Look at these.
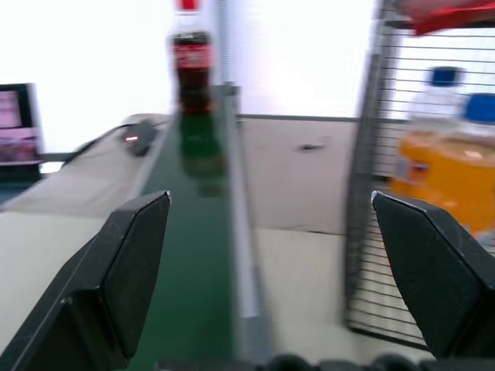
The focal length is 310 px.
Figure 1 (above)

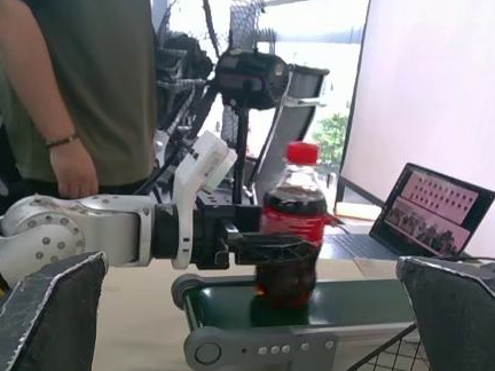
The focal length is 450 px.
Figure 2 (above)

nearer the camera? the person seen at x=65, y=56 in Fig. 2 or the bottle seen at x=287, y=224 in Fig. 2 bottle
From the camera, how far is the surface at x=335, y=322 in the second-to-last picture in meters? 0.236
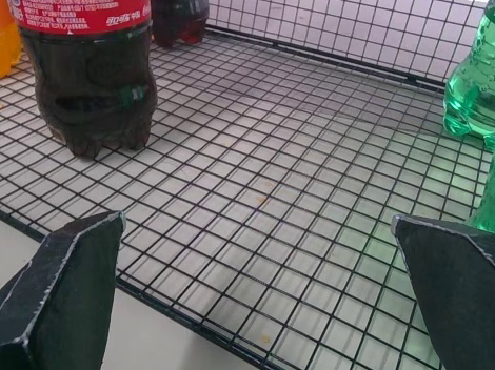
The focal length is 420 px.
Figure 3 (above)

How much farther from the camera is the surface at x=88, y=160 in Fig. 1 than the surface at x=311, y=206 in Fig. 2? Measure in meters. 0.092
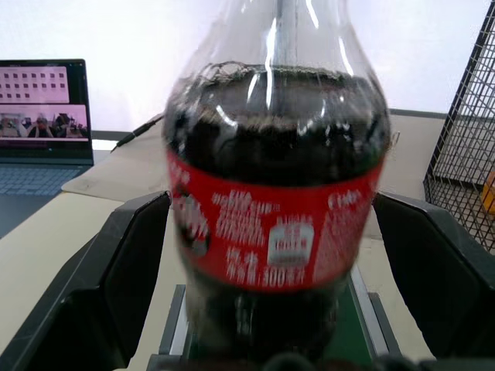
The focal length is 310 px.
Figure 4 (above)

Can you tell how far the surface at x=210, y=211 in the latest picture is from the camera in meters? 0.065
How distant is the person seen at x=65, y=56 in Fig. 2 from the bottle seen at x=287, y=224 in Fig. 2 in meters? 0.692
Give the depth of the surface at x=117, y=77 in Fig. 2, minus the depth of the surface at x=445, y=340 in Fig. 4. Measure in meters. 0.862
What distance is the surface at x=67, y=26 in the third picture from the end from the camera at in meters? 0.877
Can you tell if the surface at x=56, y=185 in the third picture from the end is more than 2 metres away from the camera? Nope.
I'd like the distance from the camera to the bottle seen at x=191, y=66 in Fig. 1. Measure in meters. 0.464
